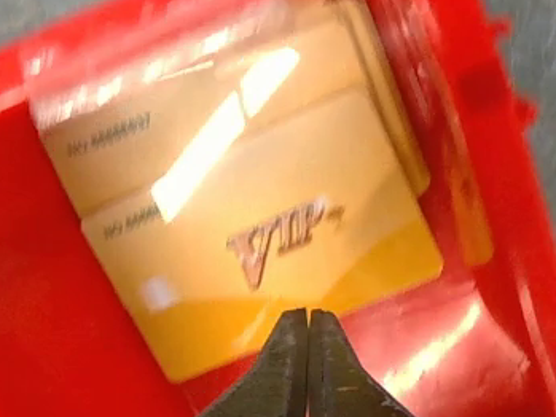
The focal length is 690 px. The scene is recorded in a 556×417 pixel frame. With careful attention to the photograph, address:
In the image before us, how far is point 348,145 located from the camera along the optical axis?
17.6 centimetres

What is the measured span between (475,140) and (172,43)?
0.049 metres

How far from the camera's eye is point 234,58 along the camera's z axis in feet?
0.567

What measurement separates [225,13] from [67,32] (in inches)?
1.02

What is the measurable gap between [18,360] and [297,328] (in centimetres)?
6.2

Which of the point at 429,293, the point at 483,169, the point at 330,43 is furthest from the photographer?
the point at 429,293

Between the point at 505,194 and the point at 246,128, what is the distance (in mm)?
83

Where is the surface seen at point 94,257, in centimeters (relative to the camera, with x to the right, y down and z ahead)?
(-5.0, 1.3, 19.1)

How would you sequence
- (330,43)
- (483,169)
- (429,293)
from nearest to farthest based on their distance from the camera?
1. (483,169)
2. (330,43)
3. (429,293)

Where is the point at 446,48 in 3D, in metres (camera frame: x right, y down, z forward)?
(0.026, -0.024, 0.105)

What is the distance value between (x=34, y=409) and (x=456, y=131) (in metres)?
0.106

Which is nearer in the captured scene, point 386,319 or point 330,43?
point 330,43

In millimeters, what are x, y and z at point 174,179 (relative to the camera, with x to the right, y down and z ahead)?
(-27, -8, 183)

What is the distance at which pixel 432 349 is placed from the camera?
20.0 centimetres

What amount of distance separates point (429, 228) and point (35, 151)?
0.105 metres

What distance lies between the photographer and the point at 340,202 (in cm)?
18.0

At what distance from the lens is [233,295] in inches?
7.47

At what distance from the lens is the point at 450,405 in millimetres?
204

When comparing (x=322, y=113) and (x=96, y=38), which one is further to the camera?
(x=322, y=113)

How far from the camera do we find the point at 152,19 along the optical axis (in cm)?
10.9

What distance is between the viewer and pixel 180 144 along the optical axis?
0.181 meters

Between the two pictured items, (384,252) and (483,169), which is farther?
(384,252)

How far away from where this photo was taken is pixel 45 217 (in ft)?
0.576
